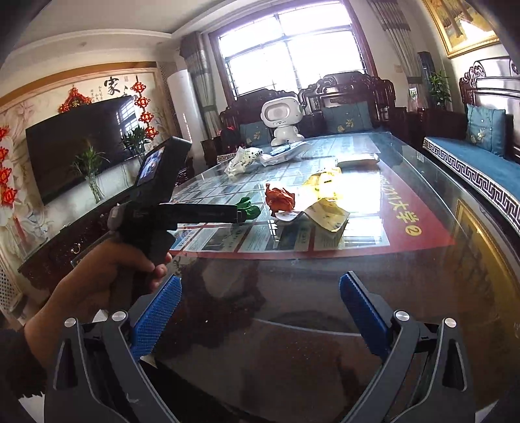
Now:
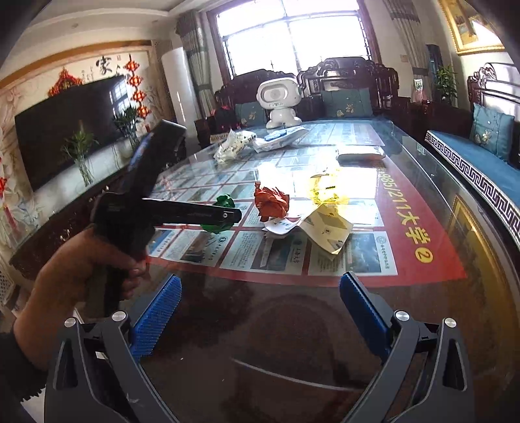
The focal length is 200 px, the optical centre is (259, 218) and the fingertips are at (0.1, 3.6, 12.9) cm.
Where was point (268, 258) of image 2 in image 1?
[279, 242]
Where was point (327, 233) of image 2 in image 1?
[327, 218]
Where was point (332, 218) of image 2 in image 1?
[332, 208]
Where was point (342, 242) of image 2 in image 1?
[340, 224]
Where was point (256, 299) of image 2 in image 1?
[271, 271]
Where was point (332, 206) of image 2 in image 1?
[331, 200]
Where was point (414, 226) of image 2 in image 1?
[404, 211]
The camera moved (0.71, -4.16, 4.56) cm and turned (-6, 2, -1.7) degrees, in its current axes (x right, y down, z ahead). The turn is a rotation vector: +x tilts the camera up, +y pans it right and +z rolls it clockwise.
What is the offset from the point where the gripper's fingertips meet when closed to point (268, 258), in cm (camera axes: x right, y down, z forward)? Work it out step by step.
Same point in image 1: (279, 242)
Lens distortion: small
With the camera's turn undone = (279, 242) rotated by (6, -2, 1.7) degrees = (271, 221)
Shift in y = 221 - 258 = -37 px
Pixels from centre = 221 - 218 = 3 px
Depth = (focal length * move down - pixels from centre * move ahead) / shift = (200 * (-4.16) - 3 * 4.56) / (-37) = (-832 - 13.68) / (-37) = -845.68 / (-37) = 22.9 cm
Right of the camera = (x - centre x) * depth / focal length = (268 - 259) * 22.9 / 200 = 1.0 cm
Down from the camera = (y - centre y) * depth / focal length = (258 - 218) * 22.9 / 200 = 4.6 cm
From the fingertips = (right, down, depth) - fingertips = (1.0, 4.6, 22.9) - (0.1, 3.6, 12.9) = (0.9, 1.0, 10.0) cm
Between the fingers? no
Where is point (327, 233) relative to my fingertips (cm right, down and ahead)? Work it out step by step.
Same point in image 1: (327, 218)
Lens distortion: small
With the camera's turn undone = (327, 218) rotated by (6, -2, 1.7) degrees = (320, 199)
Shift in y = 199 - 233 = -34 px
Pixels from centre = 199 - 218 = -19 px
Depth = (focal length * move down - pixels from centre * move ahead) / shift = (200 * (-4.16) - (-19) * 4.56) / (-34) = (-832 - (-86.64)) / (-34) = -745.36 / (-34) = 21.9 cm
Right of the camera ~ 7.8 cm
Down from the camera ~ 1.7 cm
From the fingertips = (right, down, depth) - fingertips = (7.8, 1.7, 21.9) - (0.1, 3.6, 12.9) = (7.7, -1.9, 9.0) cm
Between the fingers? no
